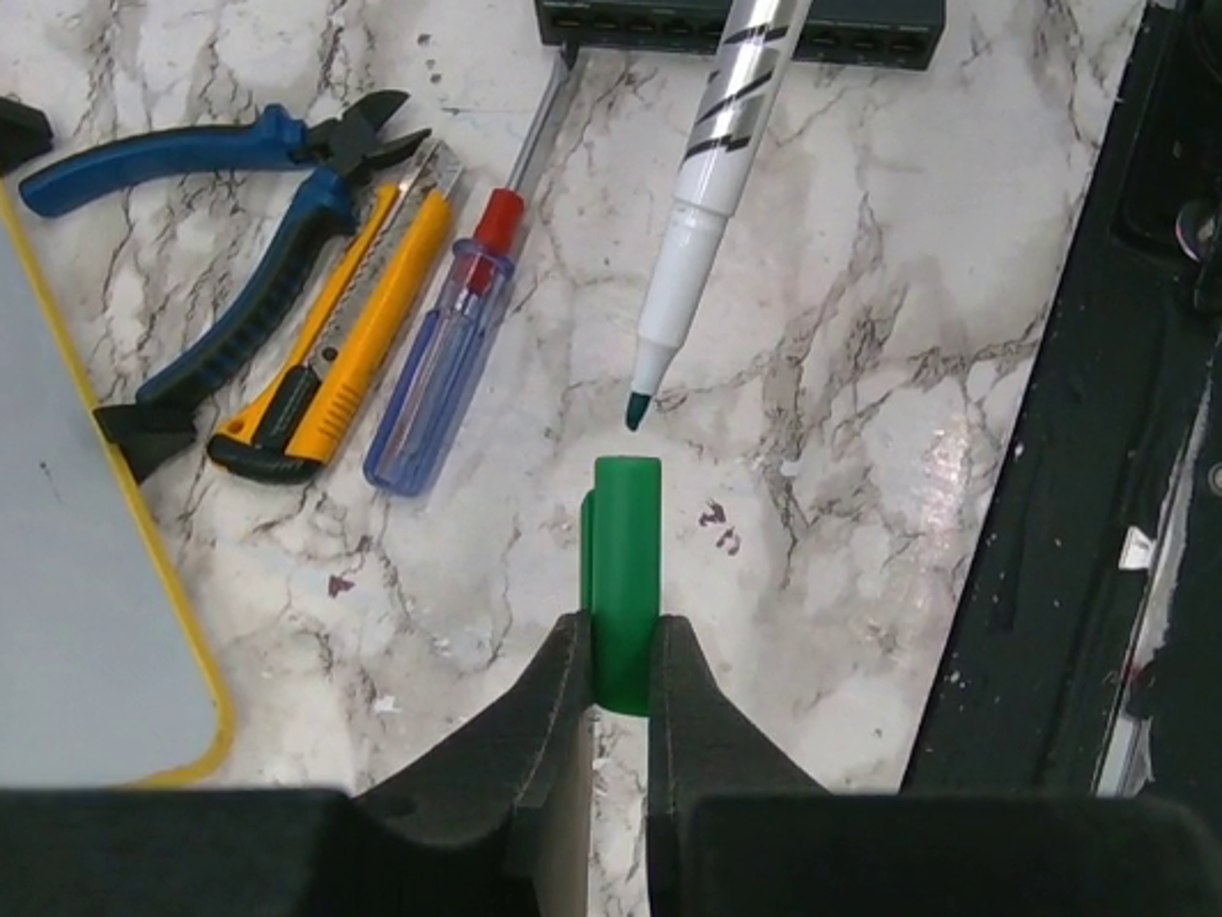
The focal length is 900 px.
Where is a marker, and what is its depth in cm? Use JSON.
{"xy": [740, 132], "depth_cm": 12.3}
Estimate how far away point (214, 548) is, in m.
0.322
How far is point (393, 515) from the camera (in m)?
0.325
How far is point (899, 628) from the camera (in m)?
0.319
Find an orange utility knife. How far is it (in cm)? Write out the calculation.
Position in the image: (281, 442)
Edges: (250, 480), (460, 164)
Apparent size = √((460 - 250)² + (480 - 164)²) = 379 px
True size ≈ 14.1 cm
Distance = focal length · true size / apparent size = 900 · 14.1 / 379 = 33.5 cm
